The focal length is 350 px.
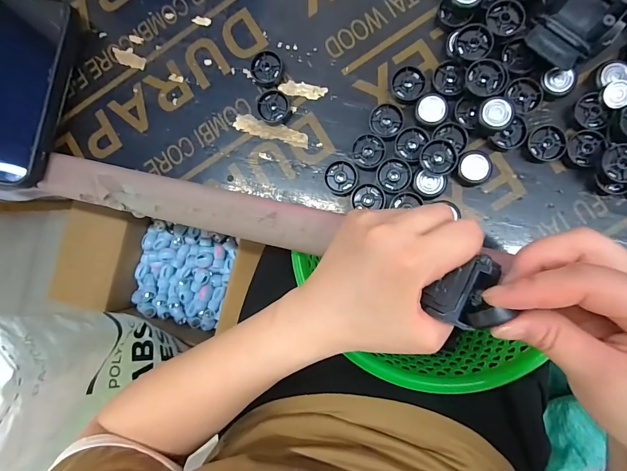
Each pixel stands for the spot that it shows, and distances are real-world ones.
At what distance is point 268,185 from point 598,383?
8.72 inches

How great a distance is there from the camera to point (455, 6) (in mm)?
242

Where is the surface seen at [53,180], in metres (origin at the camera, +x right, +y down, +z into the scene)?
(-0.207, -0.043, 0.281)

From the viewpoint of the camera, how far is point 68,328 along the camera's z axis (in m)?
0.51

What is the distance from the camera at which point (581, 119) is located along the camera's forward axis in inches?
9.29

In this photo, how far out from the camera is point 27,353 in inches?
16.71

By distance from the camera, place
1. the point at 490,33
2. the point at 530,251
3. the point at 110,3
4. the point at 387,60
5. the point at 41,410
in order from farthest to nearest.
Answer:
1. the point at 41,410
2. the point at 110,3
3. the point at 387,60
4. the point at 490,33
5. the point at 530,251

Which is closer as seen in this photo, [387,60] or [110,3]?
[387,60]

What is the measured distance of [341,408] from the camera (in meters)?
0.31

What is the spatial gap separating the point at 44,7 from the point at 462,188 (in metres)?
0.39

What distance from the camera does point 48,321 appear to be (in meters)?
0.49

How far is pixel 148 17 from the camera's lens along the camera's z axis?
28.3 cm

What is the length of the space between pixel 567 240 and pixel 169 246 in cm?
89.4

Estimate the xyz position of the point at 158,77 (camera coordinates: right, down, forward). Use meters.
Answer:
(-0.123, -0.125, 0.281)

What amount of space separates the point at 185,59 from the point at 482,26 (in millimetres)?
219

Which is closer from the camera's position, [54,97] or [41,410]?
[54,97]

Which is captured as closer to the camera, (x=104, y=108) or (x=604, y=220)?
(x=604, y=220)

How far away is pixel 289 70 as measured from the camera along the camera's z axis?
0.880 ft

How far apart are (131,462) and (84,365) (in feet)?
1.12

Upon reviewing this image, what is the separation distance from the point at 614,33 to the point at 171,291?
0.93 m

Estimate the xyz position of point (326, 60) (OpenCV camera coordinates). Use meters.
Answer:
(0.010, -0.133, 0.266)

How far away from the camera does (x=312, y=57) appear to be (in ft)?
0.88

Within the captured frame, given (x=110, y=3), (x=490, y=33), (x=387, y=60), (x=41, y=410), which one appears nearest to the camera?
(x=490, y=33)
